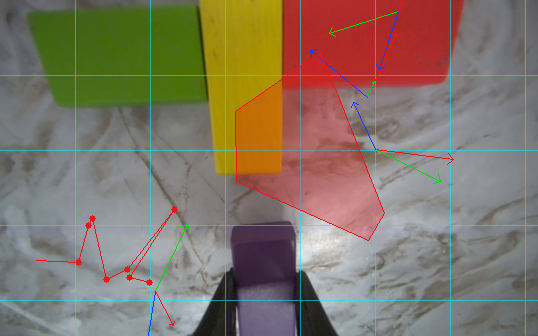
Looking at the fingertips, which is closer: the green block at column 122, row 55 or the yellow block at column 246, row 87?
The yellow block.
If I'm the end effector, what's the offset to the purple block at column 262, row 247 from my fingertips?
Left 0.1 cm / up 2.3 cm / back 0.1 cm.
